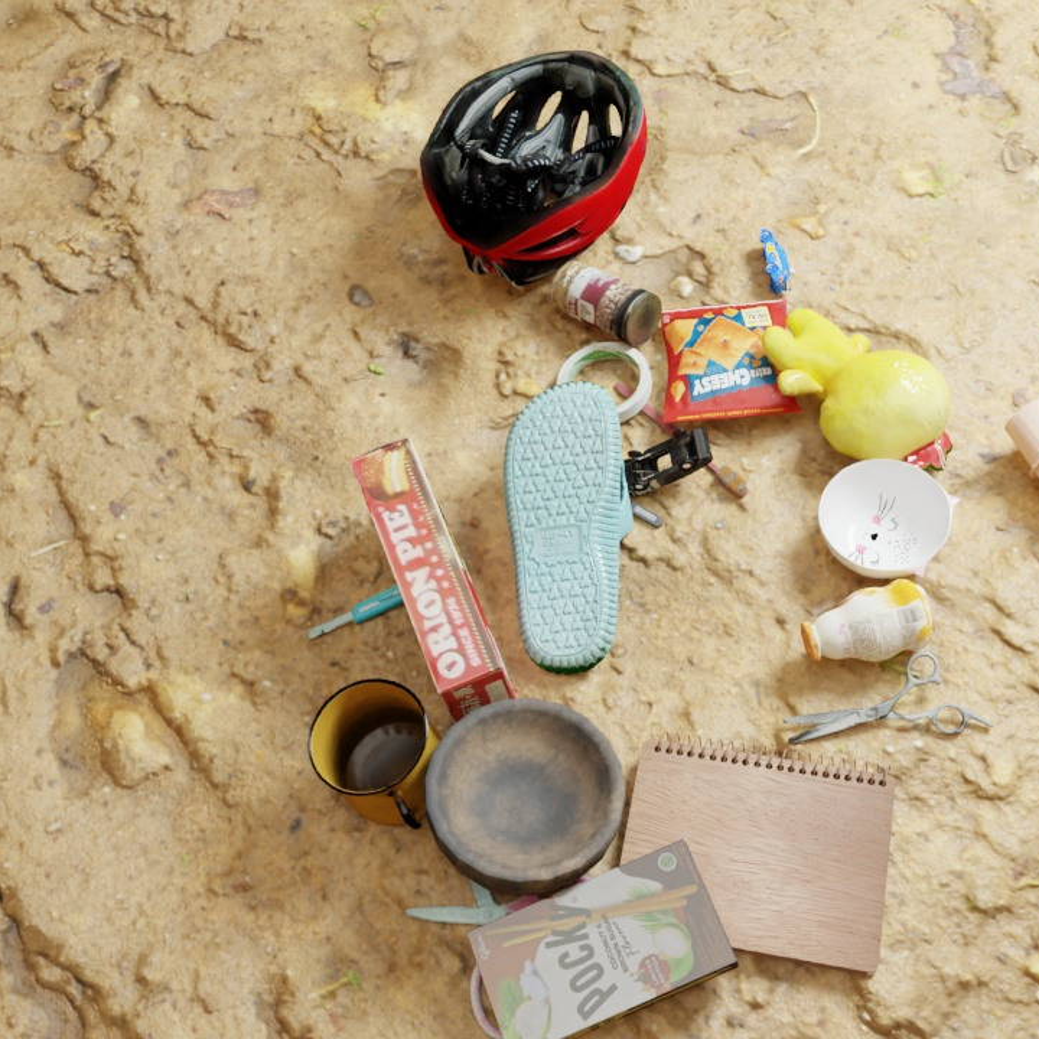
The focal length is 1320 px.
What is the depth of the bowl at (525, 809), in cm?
108.2
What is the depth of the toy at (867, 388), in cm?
123.8
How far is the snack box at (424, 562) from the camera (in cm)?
116.9
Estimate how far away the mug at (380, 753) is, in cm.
111.2
